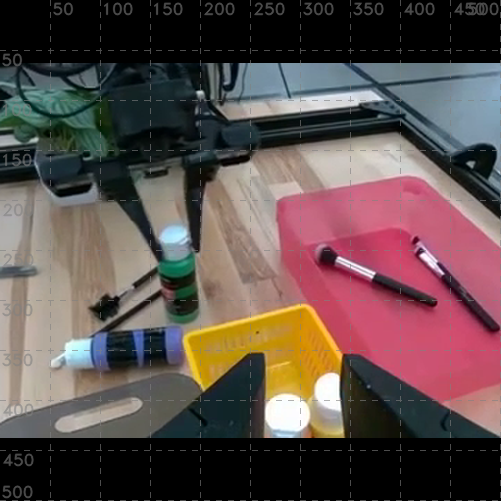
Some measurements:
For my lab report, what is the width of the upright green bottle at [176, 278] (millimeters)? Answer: 32
